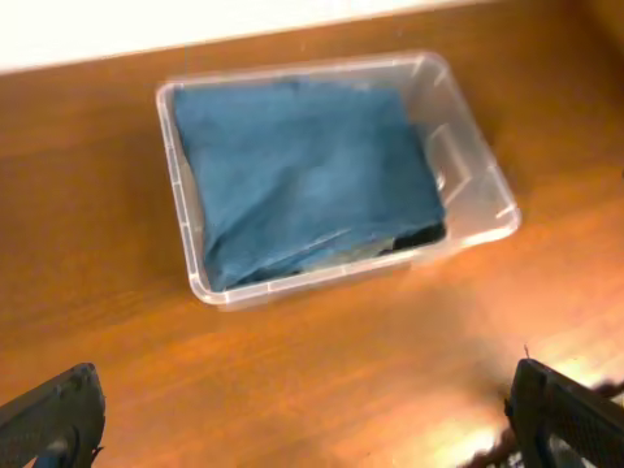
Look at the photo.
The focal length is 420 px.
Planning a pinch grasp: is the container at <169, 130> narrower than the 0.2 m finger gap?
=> No
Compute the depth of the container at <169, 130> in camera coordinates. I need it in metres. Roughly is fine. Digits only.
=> 0.48
